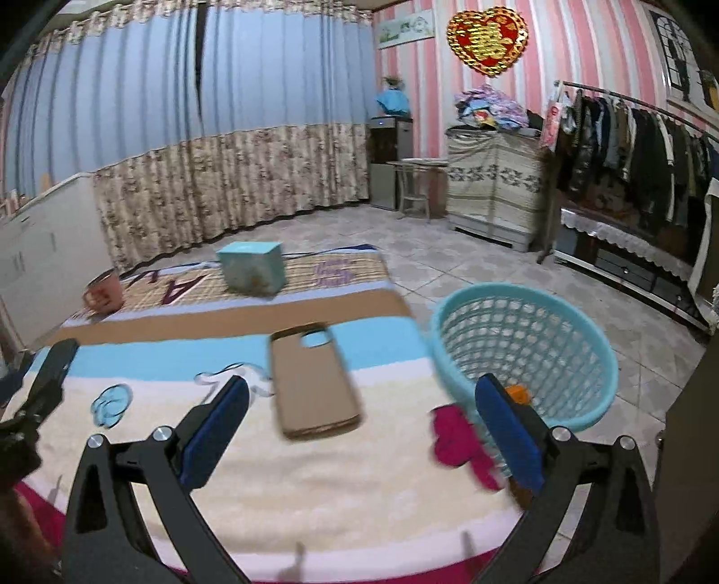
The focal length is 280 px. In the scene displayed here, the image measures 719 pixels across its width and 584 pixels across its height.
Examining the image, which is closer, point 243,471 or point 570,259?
point 243,471

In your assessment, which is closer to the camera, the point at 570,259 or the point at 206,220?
the point at 570,259

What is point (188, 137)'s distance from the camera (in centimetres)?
167.7

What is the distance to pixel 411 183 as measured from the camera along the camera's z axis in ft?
8.565

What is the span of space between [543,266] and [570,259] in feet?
0.835

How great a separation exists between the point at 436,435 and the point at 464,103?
2.336m

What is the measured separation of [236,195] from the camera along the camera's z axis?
223.1 cm

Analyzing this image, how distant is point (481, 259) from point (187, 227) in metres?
2.342

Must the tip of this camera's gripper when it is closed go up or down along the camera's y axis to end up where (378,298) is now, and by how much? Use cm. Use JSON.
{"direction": "up", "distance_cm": 3.1}

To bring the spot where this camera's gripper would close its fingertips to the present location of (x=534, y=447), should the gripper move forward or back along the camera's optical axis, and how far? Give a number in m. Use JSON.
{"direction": "back", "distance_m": 0.072}

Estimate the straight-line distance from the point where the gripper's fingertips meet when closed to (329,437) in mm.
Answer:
115

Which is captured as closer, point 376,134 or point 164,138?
point 164,138

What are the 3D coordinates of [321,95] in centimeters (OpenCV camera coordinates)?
(-40.0, -202.6, 226.0)

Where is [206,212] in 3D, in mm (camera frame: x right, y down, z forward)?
(-1344, -721, 2084)

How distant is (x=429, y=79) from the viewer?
211.3 centimetres

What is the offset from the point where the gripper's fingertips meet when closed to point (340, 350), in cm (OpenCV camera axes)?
(-2.3, 2.5, 17.2)

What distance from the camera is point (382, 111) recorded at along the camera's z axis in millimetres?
2581

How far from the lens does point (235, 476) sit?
16.7cm

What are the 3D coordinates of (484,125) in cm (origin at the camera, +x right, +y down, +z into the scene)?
(89.9, -123.3, 159.2)

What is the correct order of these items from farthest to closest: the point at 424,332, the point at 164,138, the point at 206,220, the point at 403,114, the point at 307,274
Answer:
1. the point at 403,114
2. the point at 206,220
3. the point at 164,138
4. the point at 307,274
5. the point at 424,332

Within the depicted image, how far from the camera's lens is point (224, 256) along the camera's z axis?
0.418m

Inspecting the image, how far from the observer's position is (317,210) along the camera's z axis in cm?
292.6

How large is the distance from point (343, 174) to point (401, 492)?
3033 mm

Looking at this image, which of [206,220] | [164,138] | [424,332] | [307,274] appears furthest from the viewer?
[206,220]

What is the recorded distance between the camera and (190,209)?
196.4cm

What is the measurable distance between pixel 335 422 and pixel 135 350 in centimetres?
31.3

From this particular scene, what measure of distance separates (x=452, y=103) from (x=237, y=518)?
9.734 ft
